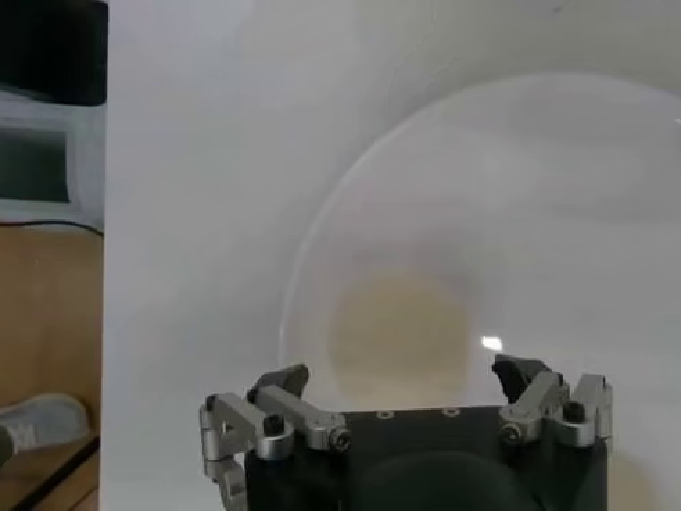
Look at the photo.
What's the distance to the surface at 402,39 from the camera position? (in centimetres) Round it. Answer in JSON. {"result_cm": 27}
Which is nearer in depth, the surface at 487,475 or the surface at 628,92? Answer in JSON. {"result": "surface at 487,475"}
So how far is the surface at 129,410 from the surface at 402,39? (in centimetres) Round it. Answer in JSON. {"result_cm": 28}
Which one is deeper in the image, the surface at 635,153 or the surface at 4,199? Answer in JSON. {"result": "surface at 4,199"}
